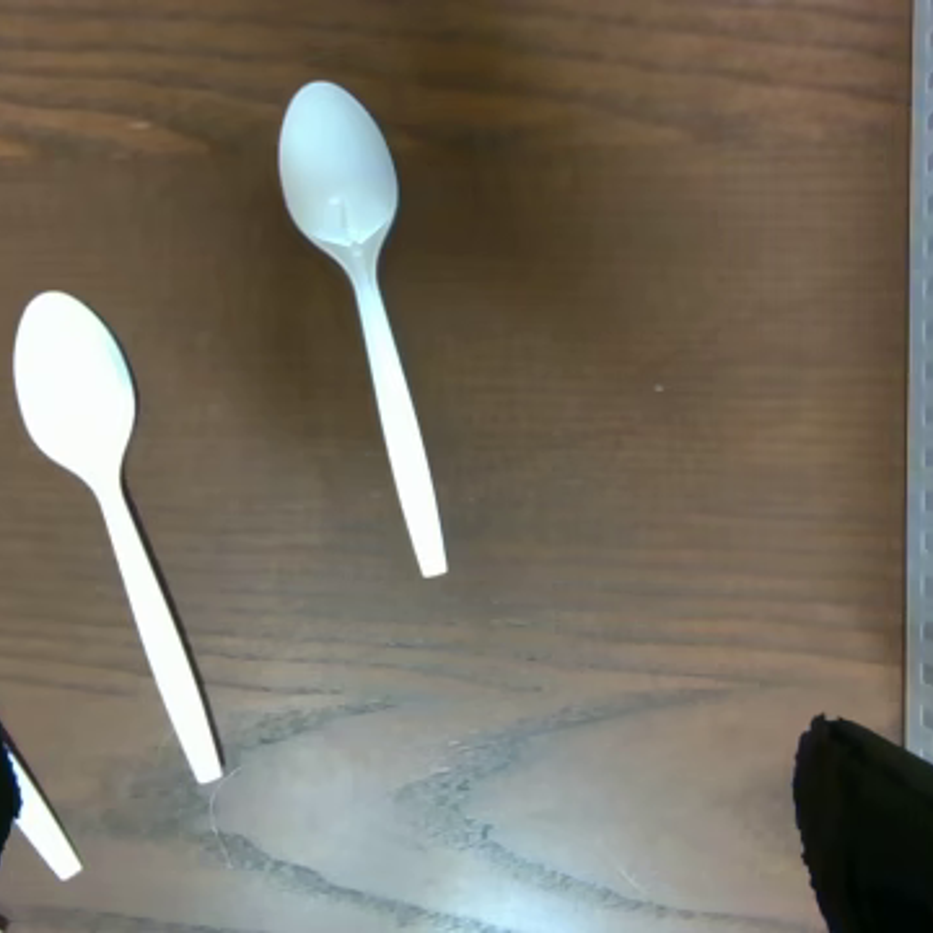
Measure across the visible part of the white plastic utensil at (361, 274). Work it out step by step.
Physical span ≈ 16.8 cm
Edges: (314, 83), (436, 573)
Span in the image = √((436 - 314)² + (573 - 83)²) = 505 px
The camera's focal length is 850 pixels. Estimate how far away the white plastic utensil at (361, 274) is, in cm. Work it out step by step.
Distance = focal length · physical span / span in the image = 850 · 16.8 / 505 = 28.3 cm
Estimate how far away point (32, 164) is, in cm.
28.2
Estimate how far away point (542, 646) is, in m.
0.273
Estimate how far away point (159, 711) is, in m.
0.274
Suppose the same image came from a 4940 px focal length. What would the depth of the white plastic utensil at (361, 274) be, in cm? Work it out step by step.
Distance = focal length · physical span / span in the image = 4940 · 16.8 / 505 = 164.3 cm
